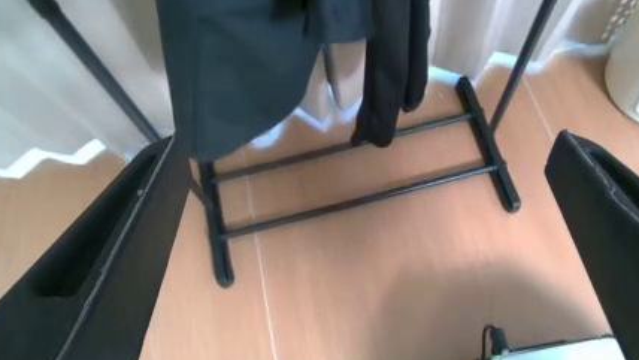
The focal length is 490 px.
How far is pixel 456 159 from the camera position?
1.279 m

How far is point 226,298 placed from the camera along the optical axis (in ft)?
3.907

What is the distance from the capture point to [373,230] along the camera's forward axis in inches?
48.13

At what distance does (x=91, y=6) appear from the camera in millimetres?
863

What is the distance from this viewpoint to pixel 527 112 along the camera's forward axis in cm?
130.7

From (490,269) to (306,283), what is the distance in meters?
0.443

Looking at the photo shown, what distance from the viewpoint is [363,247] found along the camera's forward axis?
1.209 m

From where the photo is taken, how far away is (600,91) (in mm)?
1308

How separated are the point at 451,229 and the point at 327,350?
1.372 ft

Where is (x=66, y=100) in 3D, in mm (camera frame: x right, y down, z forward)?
(-581, -183, 1127)

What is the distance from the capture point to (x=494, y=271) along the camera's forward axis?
1.150m

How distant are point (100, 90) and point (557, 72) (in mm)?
1204

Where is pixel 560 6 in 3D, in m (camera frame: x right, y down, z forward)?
(0.571, -0.411, 1.110)

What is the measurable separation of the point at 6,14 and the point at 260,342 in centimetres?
83.4

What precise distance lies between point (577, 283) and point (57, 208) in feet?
4.419

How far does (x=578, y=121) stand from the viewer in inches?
50.32

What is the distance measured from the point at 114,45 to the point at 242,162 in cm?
47.7

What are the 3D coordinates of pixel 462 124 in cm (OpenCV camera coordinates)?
(39.3, -15.3, 131.6)
